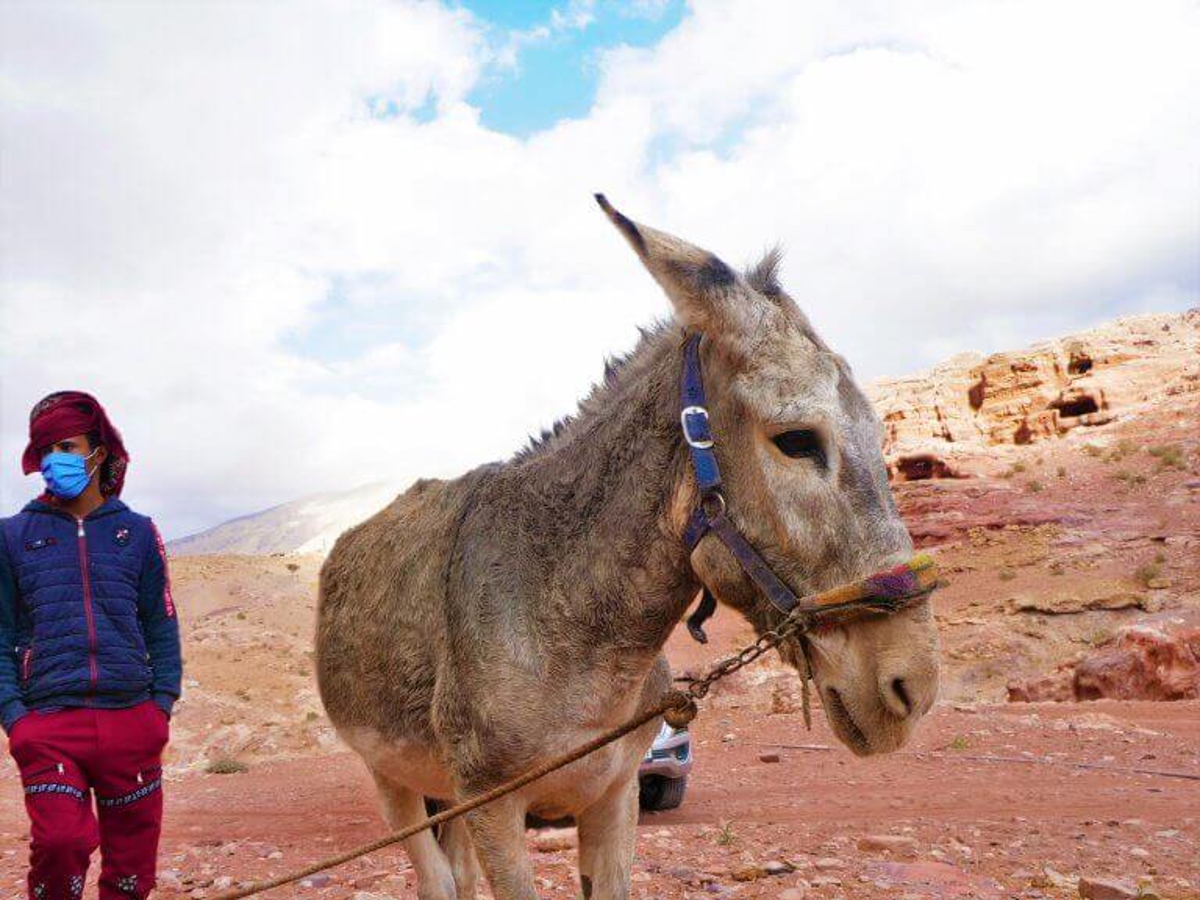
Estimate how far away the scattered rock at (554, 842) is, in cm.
701.2
